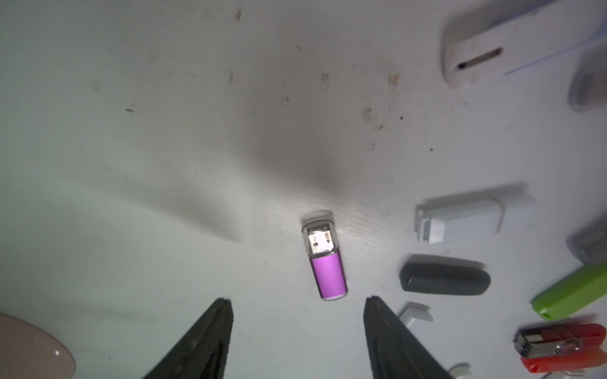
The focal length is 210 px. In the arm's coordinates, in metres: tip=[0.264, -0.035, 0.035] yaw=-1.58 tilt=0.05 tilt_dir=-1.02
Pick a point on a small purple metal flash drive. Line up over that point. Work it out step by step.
Small purple metal flash drive: at (325, 262)
Going straight down, the gripper lands at: (299, 257)
Offset right in the image: about 0.013 m
Offset up in the image: about 0.003 m
Image right, in the arm's axes = (cos(yaw), sin(yaw)) = (cos(-1.58), sin(-1.58)) = (-0.009, -1.000)
Image up, in the arm's axes = (-sin(yaw), cos(yaw)) = (1.000, -0.009)
Move = offset right * image right + offset up * image up = 0.013 * (-0.009, -1.000) + 0.003 * (1.000, -0.009) = (0.003, -0.013) m
Target = tip + move = (0.264, -0.035) + (0.003, -0.013) = (0.267, -0.048) m
Length of the move = sqrt(0.003^2 + (-0.013)^2) = 0.013 m
Already lined up (within 0.02 m)? 0.013 < 0.02, so yes
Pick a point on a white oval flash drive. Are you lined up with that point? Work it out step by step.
White oval flash drive: at (525, 43)
Going straight down, the gripper lands at: (299, 257)
Offset right in the image: about 0.083 m
Offset up in the image: about 0.097 m
Image right, in the arm's axes = (cos(yaw), sin(yaw)) = (cos(-1.58), sin(-1.58)) = (-0.009, -1.000)
Image up, in the arm's axes = (-sin(yaw), cos(yaw)) = (1.000, -0.009)
Move = offset right * image right + offset up * image up = 0.083 * (-0.009, -1.000) + 0.097 * (1.000, -0.009) = (0.096, -0.084) m
Target = tip + move = (0.264, -0.035) + (0.096, -0.084) = (0.360, -0.119) m
Length of the move = sqrt(0.096^2 + (-0.084)^2) = 0.128 m
Lined up (within 0.02 m)? 0.128 >= 0.02, so no
